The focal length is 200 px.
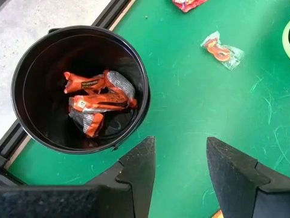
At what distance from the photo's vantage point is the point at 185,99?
334 millimetres

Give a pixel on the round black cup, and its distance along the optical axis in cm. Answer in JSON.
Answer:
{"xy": [81, 87], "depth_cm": 29.6}

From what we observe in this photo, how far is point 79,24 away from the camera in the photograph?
1.28m

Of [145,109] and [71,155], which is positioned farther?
[71,155]

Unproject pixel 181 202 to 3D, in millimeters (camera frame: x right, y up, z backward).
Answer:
(59, -149, -305)

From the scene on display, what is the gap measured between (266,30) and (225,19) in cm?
8.2

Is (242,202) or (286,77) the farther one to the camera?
(286,77)

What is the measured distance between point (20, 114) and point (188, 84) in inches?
9.66

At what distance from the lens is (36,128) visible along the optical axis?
22.5 centimetres

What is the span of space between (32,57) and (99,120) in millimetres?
109

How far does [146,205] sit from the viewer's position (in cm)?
8.0

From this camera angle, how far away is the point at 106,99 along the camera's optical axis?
11.35 inches

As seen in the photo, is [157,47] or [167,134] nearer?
[167,134]

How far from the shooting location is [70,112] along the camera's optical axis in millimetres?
316

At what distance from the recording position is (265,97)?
330 mm

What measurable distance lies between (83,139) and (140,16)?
0.24 metres

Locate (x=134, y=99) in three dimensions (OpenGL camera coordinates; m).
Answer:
(-0.016, 0.014, -0.305)

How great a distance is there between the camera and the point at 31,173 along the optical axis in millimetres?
321
